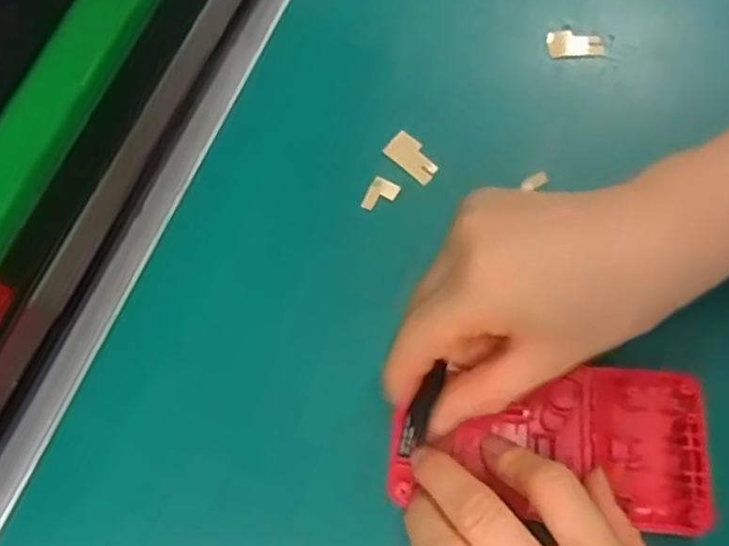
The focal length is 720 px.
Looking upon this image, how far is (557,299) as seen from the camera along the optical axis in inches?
10.00

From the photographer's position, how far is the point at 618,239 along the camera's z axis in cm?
25.0

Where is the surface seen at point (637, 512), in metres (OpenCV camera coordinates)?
(0.106, 0.093, 0.286)

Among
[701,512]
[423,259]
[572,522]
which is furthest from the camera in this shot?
[423,259]

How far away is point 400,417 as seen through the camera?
0.299 metres

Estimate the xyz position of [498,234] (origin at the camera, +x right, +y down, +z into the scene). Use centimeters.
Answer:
(4.7, -1.4, 25.4)

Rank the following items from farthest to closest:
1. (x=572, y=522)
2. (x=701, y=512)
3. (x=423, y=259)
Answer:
(x=423, y=259)
(x=701, y=512)
(x=572, y=522)

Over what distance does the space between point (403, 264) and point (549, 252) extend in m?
0.579

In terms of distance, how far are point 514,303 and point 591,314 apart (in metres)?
0.027

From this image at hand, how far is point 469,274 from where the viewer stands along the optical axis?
0.838ft

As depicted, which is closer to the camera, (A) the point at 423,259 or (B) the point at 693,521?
(B) the point at 693,521

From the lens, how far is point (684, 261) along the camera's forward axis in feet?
0.823

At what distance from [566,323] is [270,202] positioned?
1.912ft

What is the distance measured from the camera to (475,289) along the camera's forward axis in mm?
255

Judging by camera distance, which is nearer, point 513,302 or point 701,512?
point 513,302

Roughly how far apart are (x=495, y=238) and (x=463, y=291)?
0.072 feet

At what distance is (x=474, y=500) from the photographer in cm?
25.0

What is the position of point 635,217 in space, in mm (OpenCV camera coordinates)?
(94, -19, 254)

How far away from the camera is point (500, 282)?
254mm

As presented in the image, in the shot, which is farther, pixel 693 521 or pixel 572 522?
pixel 693 521

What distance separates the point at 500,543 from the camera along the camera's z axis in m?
0.245

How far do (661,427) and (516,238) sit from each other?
11.2 centimetres

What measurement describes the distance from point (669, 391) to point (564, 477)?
72 millimetres
